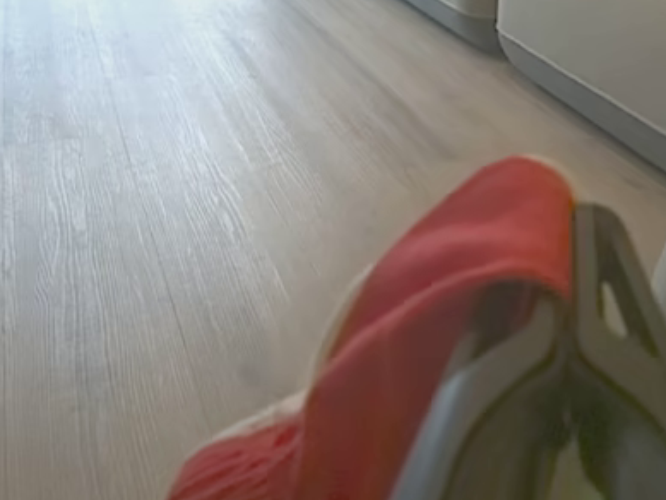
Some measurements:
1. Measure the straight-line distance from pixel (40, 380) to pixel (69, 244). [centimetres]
Around 30.0 cm.
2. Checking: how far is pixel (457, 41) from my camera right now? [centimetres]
It's roughly 212.0 cm from the lens.
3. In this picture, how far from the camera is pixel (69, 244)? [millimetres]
The camera is 1334 mm from pixel (69, 244).
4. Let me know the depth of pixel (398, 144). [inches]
About 62.5 in from the camera.
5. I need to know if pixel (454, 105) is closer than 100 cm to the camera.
no
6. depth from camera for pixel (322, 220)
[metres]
It's 1.360 m away.
